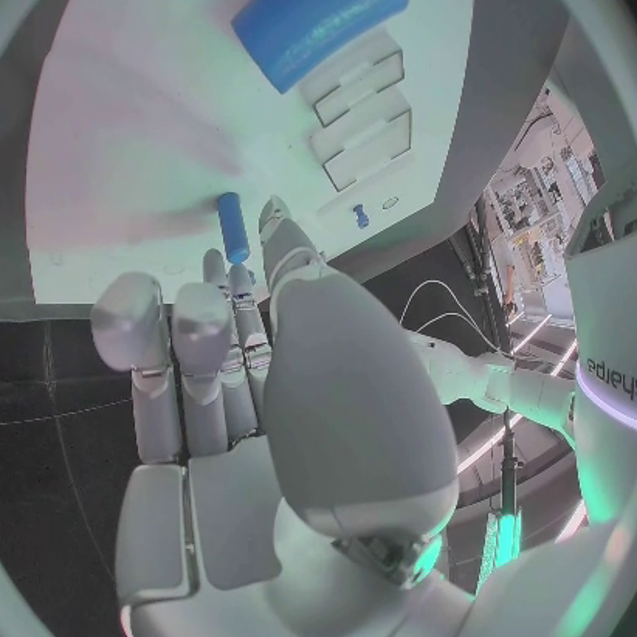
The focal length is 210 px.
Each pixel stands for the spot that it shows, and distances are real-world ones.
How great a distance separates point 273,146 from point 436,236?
0.584 meters

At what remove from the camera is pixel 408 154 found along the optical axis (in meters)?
0.171

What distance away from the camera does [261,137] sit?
0.108m

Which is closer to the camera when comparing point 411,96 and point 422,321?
point 411,96

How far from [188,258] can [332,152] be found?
0.540ft

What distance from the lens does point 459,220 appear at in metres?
0.506

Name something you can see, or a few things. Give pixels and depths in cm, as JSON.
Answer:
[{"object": "small blue peg", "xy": [230, 225], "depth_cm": 12.3}]

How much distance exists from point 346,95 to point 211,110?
0.243 ft

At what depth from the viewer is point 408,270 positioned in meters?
0.733

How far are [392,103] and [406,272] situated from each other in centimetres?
69.3

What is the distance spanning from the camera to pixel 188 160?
9.7 cm

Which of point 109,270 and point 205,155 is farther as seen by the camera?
point 109,270

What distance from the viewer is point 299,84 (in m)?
0.086

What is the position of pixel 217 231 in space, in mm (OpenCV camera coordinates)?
(-93, -65, 174)

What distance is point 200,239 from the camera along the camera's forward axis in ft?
0.562

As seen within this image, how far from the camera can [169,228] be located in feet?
0.452

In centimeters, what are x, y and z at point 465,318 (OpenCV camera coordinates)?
(54.2, 0.5, 67.2)

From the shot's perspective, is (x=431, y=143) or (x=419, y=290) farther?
(x=419, y=290)
